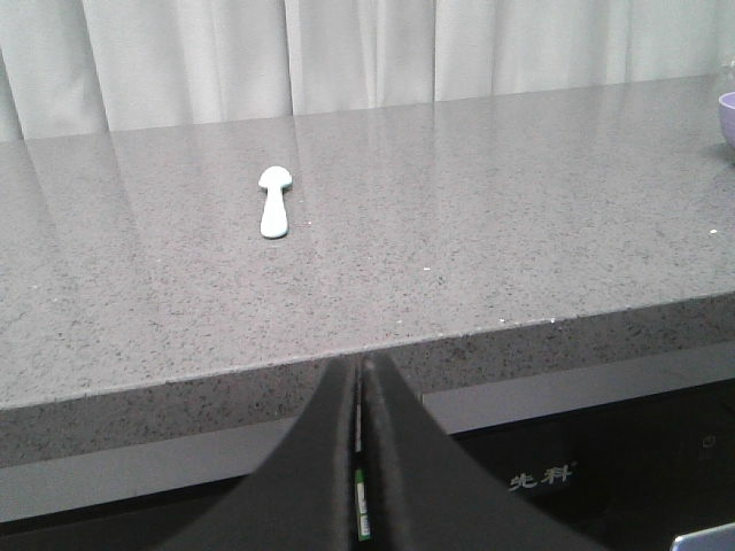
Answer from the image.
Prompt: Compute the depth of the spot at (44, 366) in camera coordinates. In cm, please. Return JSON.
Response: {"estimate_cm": 31.7}

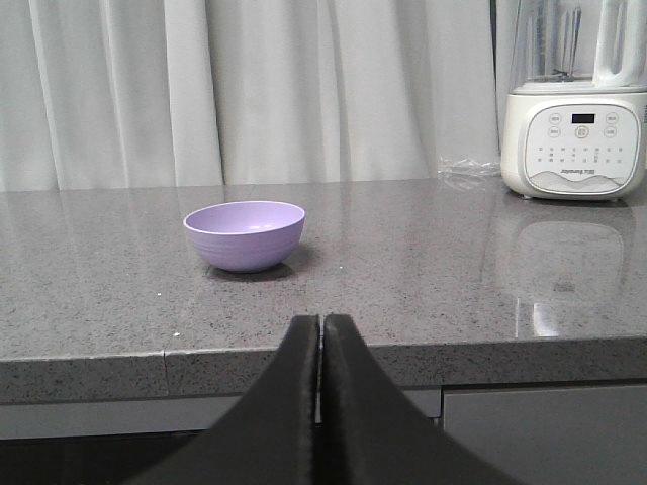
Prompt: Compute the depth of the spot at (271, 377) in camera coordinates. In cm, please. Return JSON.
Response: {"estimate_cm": 8.7}

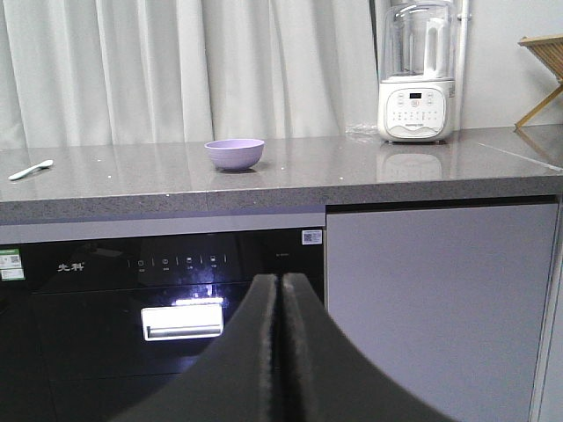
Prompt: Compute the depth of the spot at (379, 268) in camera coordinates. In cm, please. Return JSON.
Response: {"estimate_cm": 88.1}

